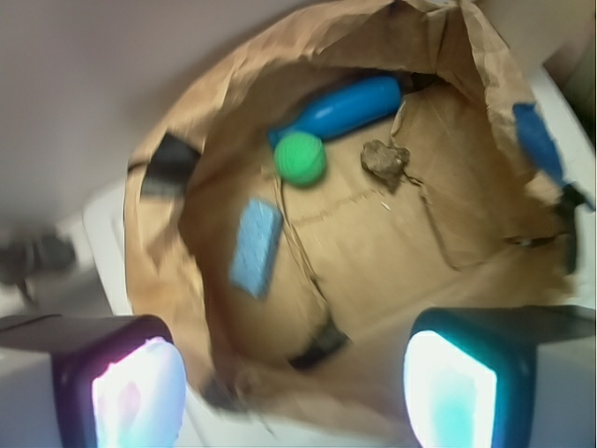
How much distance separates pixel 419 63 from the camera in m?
0.202

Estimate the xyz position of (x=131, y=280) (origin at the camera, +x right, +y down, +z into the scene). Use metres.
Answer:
(-0.081, 0.028, 0.162)

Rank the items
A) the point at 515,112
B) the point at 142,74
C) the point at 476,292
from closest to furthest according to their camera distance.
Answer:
the point at 515,112, the point at 142,74, the point at 476,292

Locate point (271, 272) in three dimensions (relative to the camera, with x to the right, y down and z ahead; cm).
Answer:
(-0.9, 3.4, 24.5)

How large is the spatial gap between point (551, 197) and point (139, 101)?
24.7 cm

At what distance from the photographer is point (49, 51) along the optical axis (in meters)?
0.147

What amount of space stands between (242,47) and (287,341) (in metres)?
0.207

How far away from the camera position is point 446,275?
237mm

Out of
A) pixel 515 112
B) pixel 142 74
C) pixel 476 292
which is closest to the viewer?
pixel 515 112

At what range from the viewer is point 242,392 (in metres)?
0.128

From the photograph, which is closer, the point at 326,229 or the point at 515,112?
the point at 515,112

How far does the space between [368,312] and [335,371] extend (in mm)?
52

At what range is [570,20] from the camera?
181mm

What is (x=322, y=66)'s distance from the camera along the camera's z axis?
0.755ft

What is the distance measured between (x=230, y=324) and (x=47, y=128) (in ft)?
0.621

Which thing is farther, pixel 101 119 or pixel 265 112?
pixel 265 112

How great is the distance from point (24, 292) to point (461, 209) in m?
0.388

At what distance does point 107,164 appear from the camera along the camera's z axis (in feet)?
0.790

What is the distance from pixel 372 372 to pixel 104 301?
232 millimetres

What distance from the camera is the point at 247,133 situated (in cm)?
25.3

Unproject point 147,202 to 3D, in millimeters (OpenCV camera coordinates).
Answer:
(-69, -14, 155)

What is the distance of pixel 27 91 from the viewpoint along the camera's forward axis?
159mm

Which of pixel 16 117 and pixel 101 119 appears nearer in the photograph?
pixel 16 117
